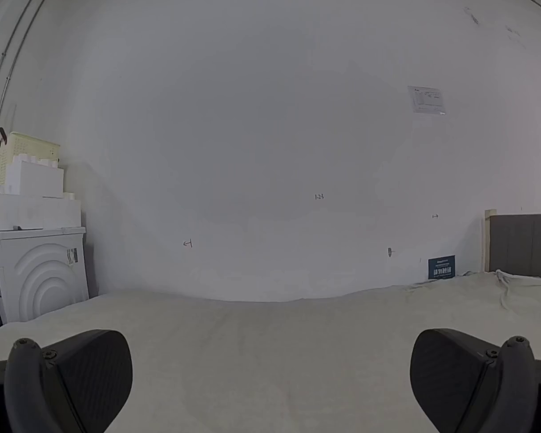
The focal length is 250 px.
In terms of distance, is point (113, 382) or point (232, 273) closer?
point (113, 382)

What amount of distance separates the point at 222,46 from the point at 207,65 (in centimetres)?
14.7

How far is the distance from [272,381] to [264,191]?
0.852m

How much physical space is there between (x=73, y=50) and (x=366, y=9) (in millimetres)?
2176

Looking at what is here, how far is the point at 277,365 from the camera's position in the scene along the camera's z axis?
0.550 meters

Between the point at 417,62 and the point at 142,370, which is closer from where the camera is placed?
the point at 142,370

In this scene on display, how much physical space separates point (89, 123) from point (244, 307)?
143.4 cm

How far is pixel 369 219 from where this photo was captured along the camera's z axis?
3.776 feet

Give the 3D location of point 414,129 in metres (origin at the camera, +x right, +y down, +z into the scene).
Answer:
(0.758, -0.453, 1.137)

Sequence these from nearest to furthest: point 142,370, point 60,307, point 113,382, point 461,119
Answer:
point 113,382
point 142,370
point 60,307
point 461,119

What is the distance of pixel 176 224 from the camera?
121.2 centimetres

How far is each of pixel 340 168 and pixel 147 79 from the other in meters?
1.216

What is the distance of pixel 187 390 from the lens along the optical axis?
0.438 metres

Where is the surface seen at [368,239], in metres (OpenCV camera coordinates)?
(0.467, 0.113, 1.150)

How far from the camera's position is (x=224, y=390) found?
448mm

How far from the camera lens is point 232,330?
0.770 meters

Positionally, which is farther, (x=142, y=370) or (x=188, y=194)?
(x=188, y=194)

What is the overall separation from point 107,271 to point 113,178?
53.3 cm

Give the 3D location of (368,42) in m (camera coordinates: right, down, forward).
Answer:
(0.566, -0.997, 1.151)

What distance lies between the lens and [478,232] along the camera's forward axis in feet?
3.616

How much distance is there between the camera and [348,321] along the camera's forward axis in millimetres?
787

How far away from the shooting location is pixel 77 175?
126.2 centimetres

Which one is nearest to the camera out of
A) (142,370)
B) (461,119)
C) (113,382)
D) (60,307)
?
(113,382)
